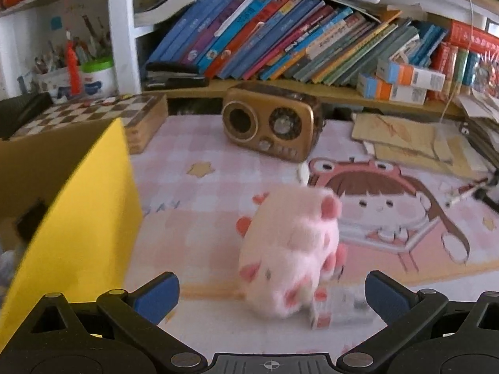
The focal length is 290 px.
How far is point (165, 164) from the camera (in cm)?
37.4
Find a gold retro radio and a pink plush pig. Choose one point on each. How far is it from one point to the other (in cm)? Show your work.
Gold retro radio: at (272, 126), depth ≈ 36.9 cm
Pink plush pig: at (291, 253), depth ≈ 19.4 cm
Difference in the image plane ≈ 13.3 cm
Depth difference = 36.9 − 19.4 = 17.5 cm
Straight-line distance = √(difference in the image plane² + depth difference²) = √(13.3² + 17.5²) = 22.0 cm
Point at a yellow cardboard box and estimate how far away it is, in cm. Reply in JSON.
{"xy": [71, 222], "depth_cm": 15.0}
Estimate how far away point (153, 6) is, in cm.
40.9
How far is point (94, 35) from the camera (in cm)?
55.5
